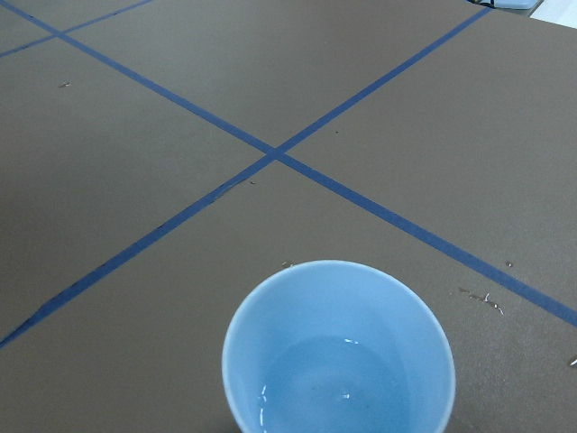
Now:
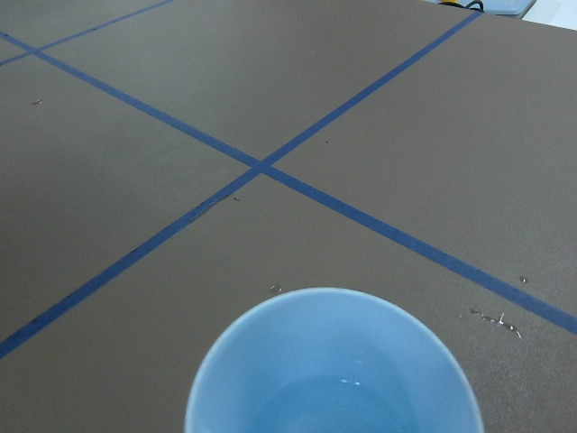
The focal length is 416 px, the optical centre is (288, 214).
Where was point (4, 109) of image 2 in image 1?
[34, 90]
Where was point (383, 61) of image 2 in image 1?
[393, 55]
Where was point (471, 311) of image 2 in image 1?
[460, 290]
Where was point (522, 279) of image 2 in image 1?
[508, 263]
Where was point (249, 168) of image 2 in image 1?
[264, 154]
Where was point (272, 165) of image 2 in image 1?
[286, 152]
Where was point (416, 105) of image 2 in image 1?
[423, 99]
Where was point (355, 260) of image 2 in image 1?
[359, 241]
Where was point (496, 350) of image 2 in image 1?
[479, 323]
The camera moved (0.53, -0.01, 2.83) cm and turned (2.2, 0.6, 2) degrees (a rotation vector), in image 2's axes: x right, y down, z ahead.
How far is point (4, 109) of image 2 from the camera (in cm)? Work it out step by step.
In image 1: (34, 90)
Lens distortion: small
Corrected for the turn = (34, 90) rotated by (-2.2, -0.6, -2) degrees = (27, 115)
Parallax in x = 27 - 4 = 23 px
Pixels from centre = 27 - 288 = -261 px
Depth = (focal length * move right - pixels from centre * move ahead) / parallax = (416 * 0.53 - (-261) * 2.83) / 23 = (220.48 - (-738.63)) / 23 = 959.11 / 23 = 41.7 cm
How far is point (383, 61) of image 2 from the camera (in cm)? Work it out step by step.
In image 1: (393, 55)
Lens distortion: small
Corrected for the turn = (393, 55) rotated by (-2.2, -0.6, -2) degrees = (382, 70)
Parallax in y = 70 - 61 = 9 px, too small to triangulate
Depth by eye ~ 44.0 cm
